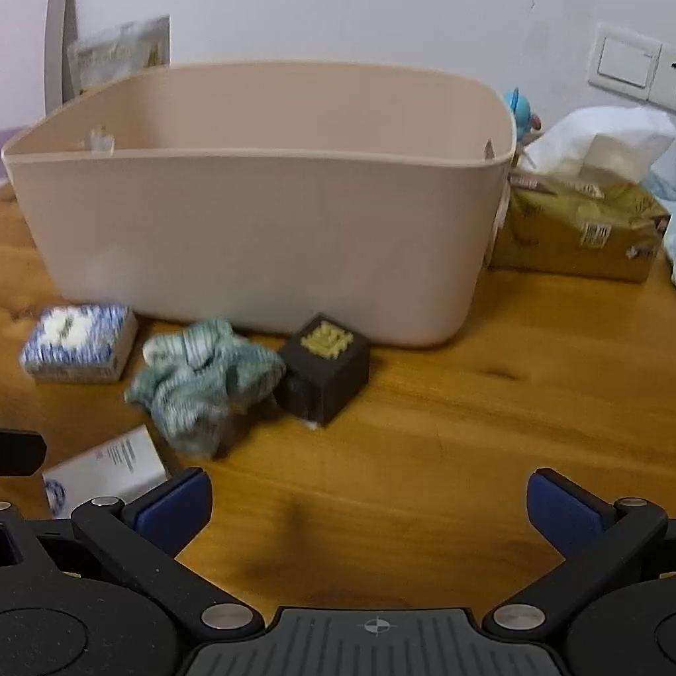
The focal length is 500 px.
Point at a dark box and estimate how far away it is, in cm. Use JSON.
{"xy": [327, 357], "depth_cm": 23.1}
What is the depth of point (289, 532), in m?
0.199
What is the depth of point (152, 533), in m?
0.093
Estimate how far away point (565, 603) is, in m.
0.060
